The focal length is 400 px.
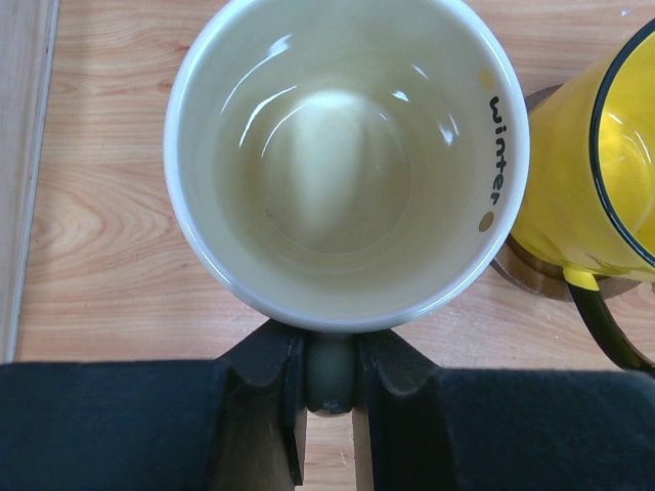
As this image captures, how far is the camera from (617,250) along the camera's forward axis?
0.12 meters

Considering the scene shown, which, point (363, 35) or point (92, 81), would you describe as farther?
point (92, 81)

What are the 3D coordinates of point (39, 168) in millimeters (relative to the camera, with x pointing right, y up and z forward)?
(-154, 42, 207)

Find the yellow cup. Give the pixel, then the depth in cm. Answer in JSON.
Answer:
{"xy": [588, 174], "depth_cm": 11.9}

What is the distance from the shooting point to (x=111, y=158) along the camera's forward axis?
0.21 metres

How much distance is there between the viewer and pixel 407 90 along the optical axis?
11.8 cm

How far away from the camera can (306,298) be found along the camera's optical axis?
0.332 feet

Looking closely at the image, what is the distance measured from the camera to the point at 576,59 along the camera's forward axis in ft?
0.68

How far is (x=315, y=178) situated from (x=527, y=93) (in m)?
0.14

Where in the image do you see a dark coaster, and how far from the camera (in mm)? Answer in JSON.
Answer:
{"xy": [527, 271], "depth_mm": 199}

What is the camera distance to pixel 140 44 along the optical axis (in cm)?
20.6

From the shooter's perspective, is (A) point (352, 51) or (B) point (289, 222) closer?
(A) point (352, 51)

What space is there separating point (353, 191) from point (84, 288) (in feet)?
0.53

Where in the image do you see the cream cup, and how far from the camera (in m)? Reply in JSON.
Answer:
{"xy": [346, 153], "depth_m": 0.134}

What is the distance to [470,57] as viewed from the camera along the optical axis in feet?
0.30

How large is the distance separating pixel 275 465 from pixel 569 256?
14.2 centimetres

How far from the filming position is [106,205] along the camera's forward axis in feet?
0.68

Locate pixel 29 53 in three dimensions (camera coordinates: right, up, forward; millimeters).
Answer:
(-147, 94, 191)

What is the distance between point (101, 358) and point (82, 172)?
0.324 ft

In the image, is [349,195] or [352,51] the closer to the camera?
[352,51]
